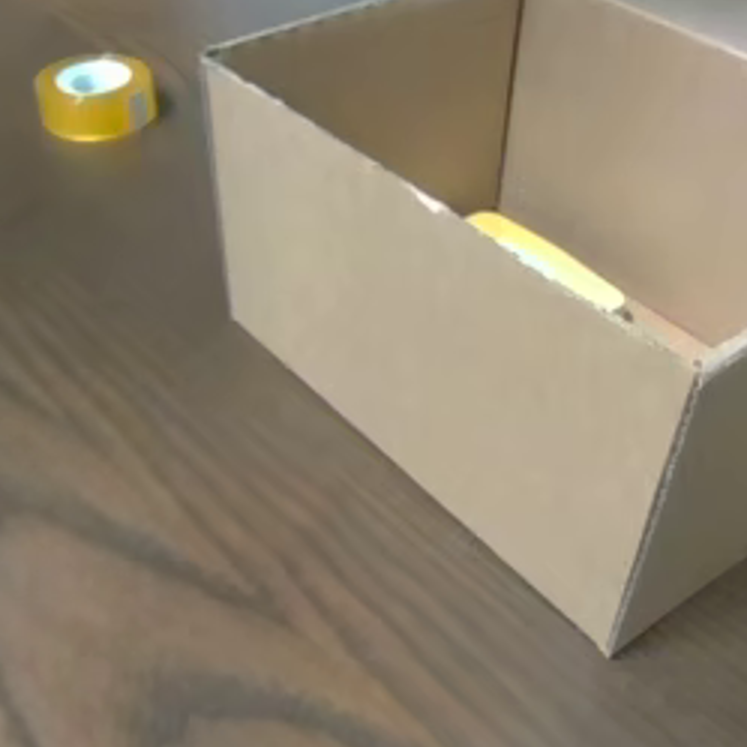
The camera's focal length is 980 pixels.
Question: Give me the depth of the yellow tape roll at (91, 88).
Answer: 0.453 m.

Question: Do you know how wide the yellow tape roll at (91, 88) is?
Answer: 0.053 m.

